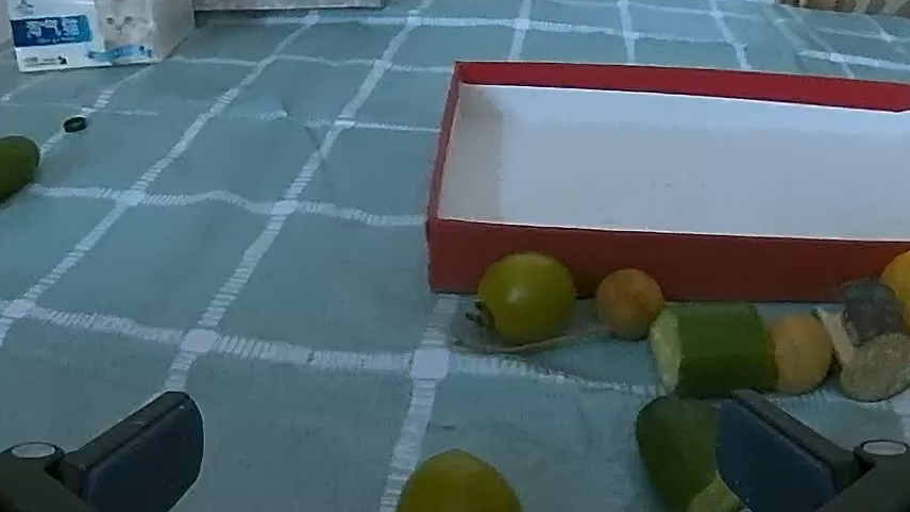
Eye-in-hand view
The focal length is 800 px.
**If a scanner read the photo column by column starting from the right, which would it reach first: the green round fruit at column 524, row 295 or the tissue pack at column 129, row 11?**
the green round fruit

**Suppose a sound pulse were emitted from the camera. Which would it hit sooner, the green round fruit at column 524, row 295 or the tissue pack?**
the green round fruit

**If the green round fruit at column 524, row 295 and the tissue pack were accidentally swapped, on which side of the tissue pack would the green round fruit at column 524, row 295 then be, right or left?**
left

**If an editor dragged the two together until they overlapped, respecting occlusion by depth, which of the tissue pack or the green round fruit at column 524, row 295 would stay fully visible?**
the green round fruit

